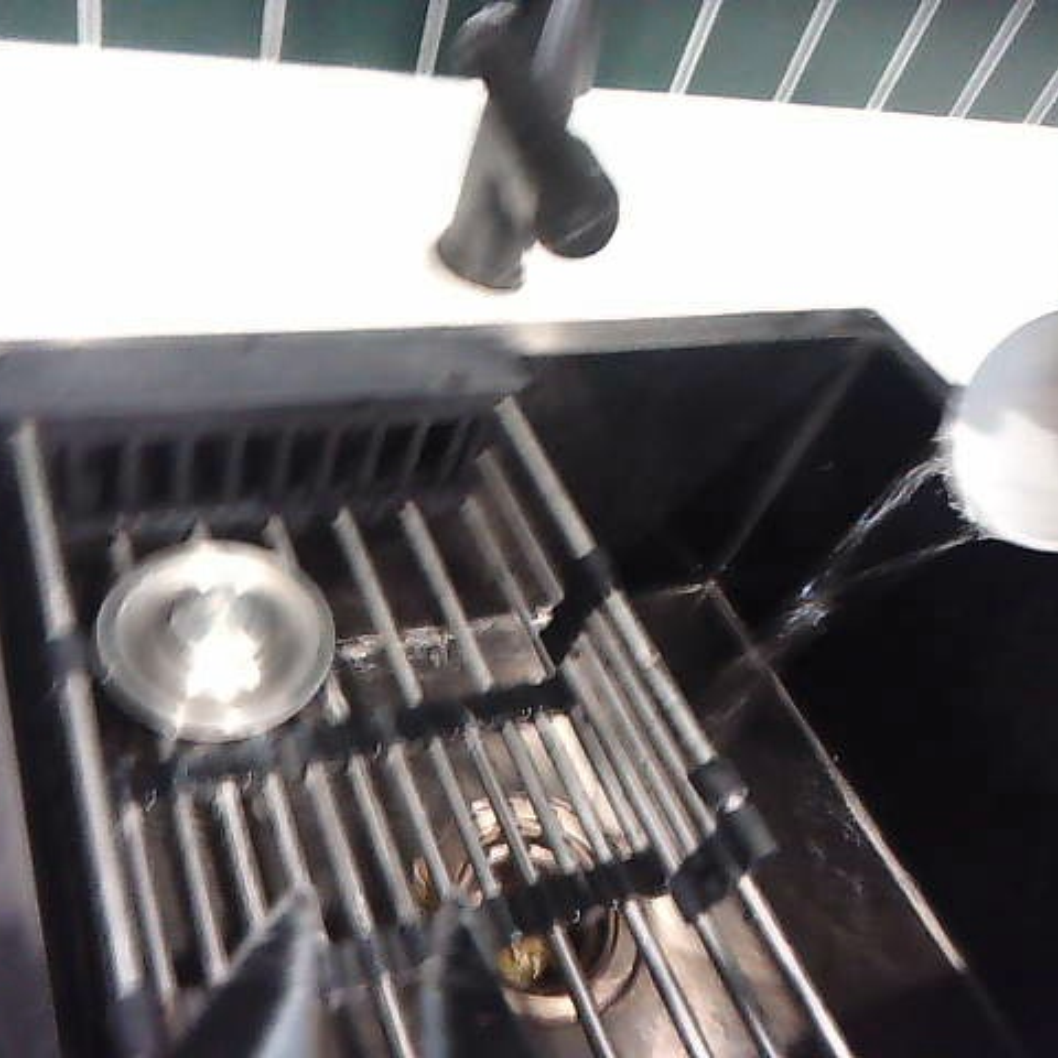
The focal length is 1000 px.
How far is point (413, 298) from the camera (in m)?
0.466
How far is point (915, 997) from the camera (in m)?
0.515
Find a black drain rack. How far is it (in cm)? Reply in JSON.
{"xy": [499, 684], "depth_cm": 41.5}
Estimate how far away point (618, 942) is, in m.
0.495
